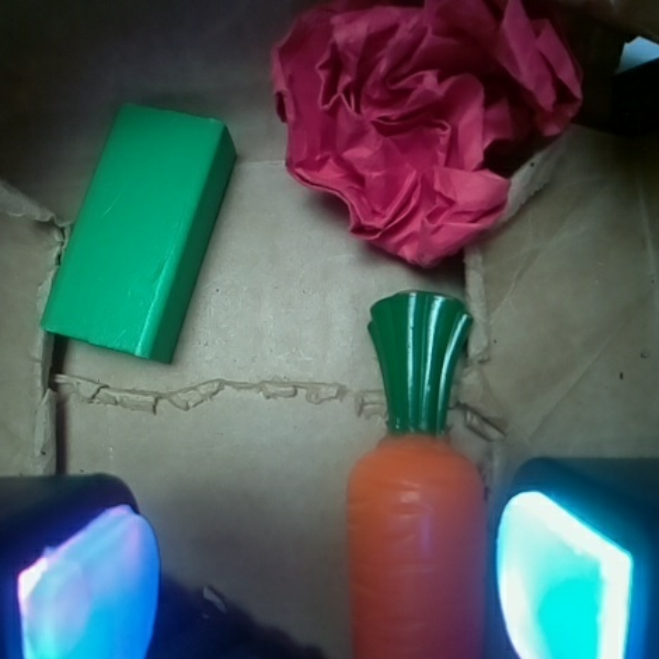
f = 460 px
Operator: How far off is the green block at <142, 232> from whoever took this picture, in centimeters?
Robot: The camera is 10.8 cm from the green block at <142, 232>.
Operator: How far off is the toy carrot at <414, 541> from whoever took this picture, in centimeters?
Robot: The camera is 8.5 cm from the toy carrot at <414, 541>.
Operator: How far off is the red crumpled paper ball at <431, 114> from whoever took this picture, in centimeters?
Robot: The camera is 9.2 cm from the red crumpled paper ball at <431, 114>.
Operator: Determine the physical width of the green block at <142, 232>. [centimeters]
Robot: 3.1 cm wide.
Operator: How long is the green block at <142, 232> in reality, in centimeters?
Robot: I'd say 6.0 cm.
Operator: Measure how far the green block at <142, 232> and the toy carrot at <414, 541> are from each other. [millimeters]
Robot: Around 89 mm, point to point.
